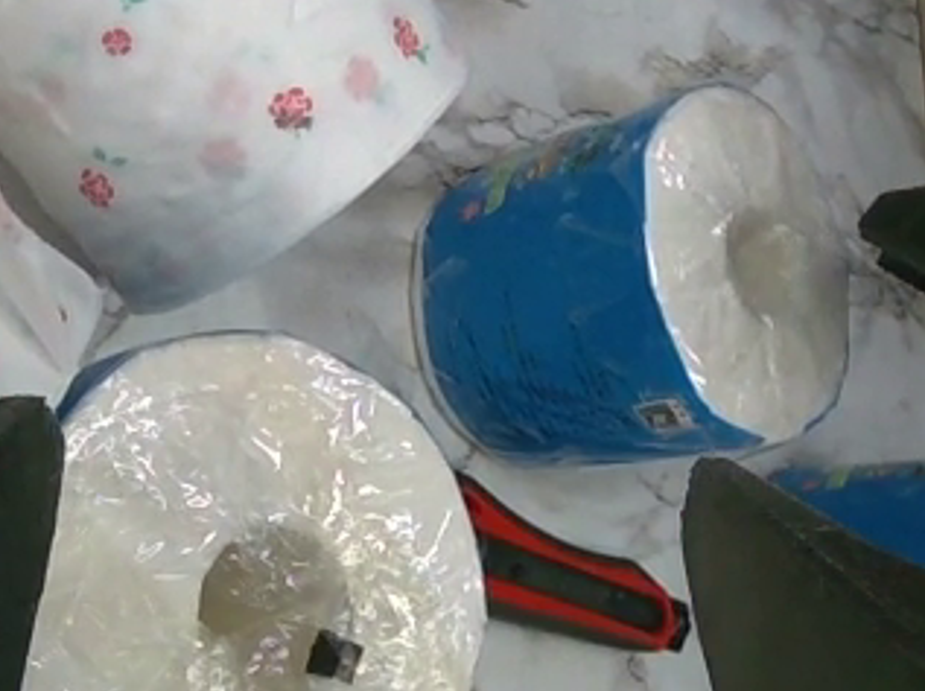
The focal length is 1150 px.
If you measured straight from the red-and-black utility knife at (547, 584) to the blue roll at (628, 287) with a ruler, what would you get?
=> Around 12.6 cm.
So how far away from us is the blue roll at (628, 287) in this picture?
=> Around 31.7 cm.
What does the blue roll at (628, 287) measure across?
=> Around 13.9 cm.
What distance separates the red-and-black utility knife from the camera?
=> Around 39.4 cm.
